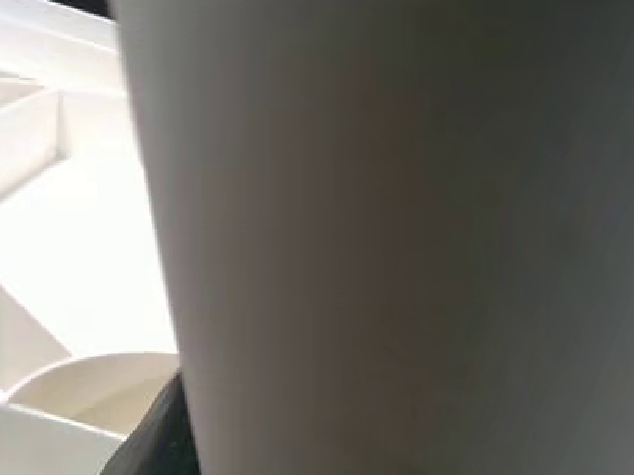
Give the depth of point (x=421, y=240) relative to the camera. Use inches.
1.7 inches

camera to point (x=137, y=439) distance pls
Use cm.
6.7 centimeters

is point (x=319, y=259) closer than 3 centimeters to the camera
No

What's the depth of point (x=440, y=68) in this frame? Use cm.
4.0 centimeters

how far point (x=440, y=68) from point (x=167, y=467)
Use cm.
4.6 centimeters

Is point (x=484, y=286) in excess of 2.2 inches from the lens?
No

